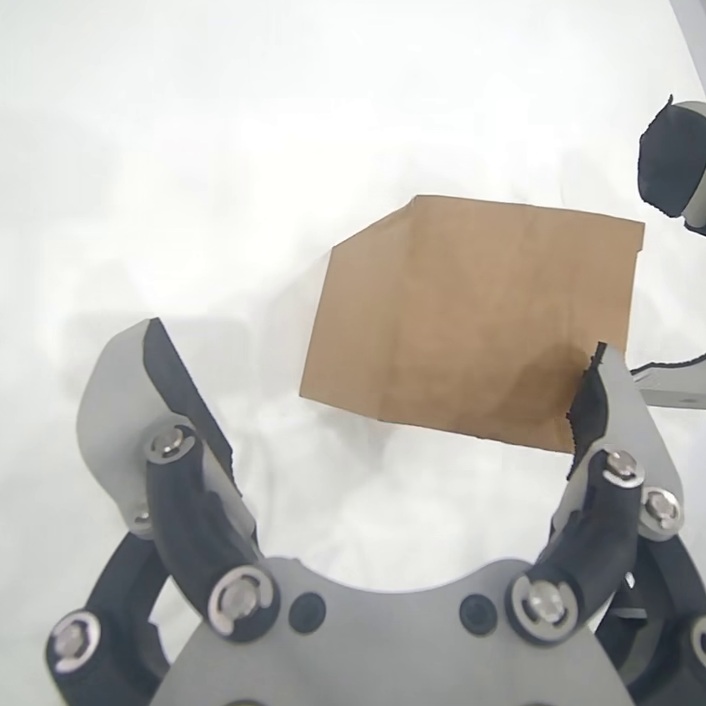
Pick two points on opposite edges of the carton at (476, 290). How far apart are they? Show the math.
Physical size: about 7.3 cm
Opposite edges: (451, 431), (492, 202)
Apparent size = sqrt((492 - 451)^2 + (431 - 202)^2) = 233 px
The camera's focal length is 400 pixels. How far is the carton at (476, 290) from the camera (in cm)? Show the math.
Distance from the camera = focal length * physical size / apparent size = 400 * 7.3 / 233 = 12.5 cm
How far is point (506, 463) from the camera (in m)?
0.27
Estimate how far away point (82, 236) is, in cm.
15.0
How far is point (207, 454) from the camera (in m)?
0.08
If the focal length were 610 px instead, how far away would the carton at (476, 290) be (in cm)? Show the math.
Distance from the camera = focal length * physical size / apparent size = 610 * 7.3 / 233 = 19.1 cm
